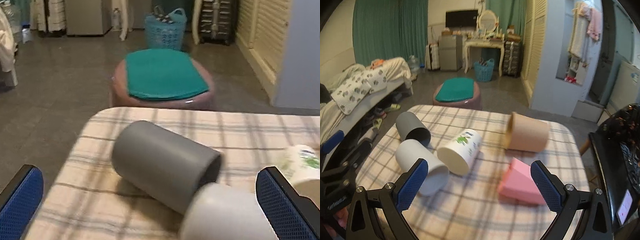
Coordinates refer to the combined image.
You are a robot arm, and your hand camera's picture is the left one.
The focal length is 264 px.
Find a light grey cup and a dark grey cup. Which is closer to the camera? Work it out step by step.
Light grey cup: at (231, 233), depth ≈ 16.3 cm
Dark grey cup: at (163, 169), depth ≈ 23.2 cm
Comparison: 16.3 < 23.2
Closer to the camera: light grey cup
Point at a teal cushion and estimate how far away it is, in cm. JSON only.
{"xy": [163, 83], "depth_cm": 61.5}
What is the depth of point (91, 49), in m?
2.291
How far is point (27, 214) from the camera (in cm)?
8.8
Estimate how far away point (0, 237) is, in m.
0.067
